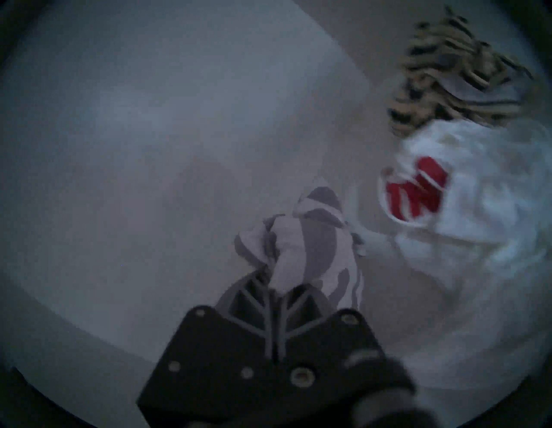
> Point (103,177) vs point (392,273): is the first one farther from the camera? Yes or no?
Yes.
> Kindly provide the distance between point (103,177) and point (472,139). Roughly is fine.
57 cm.
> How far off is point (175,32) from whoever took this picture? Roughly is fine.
38 cm.
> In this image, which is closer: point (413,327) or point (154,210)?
Point (413,327).
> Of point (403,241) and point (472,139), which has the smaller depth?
Point (472,139).
